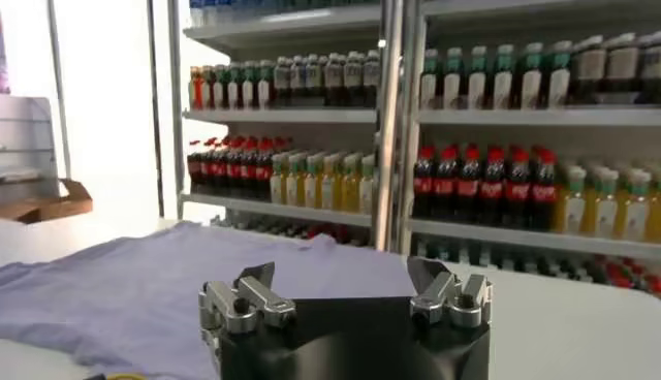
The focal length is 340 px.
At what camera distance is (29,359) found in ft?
1.017

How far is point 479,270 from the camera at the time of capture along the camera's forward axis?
45.9cm

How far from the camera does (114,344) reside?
1.075 feet

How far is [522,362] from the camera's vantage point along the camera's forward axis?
31.2 centimetres

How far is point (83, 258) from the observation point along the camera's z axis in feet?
1.608

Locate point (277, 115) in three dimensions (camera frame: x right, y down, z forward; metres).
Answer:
(-0.130, -0.181, 0.785)

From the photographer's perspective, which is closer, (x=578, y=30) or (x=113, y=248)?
(x=113, y=248)

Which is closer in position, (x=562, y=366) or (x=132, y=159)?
(x=562, y=366)

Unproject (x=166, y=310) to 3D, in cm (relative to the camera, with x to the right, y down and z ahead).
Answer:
(-18.9, 13.1, 38.4)

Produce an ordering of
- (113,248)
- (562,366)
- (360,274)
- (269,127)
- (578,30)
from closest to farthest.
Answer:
(562,366) < (360,274) < (113,248) < (578,30) < (269,127)

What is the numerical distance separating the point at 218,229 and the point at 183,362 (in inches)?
11.83

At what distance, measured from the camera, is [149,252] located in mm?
516

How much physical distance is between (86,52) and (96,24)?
0.205m

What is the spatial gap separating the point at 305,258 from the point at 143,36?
2.420 metres

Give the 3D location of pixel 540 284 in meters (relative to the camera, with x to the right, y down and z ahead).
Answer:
(0.259, 0.113, 0.426)

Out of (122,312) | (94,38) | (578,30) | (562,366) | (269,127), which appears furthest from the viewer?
(94,38)

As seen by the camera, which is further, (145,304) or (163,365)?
(145,304)

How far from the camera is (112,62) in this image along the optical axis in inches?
91.47

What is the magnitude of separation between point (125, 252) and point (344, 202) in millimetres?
410

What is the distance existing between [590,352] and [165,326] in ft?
1.382

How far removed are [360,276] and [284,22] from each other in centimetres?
60.9

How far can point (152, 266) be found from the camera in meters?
0.473

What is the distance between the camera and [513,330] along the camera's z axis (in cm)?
35.0
